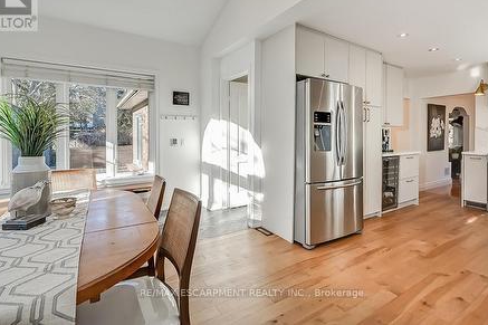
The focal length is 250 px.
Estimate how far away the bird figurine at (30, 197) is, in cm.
122.9
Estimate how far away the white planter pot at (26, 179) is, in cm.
134.2
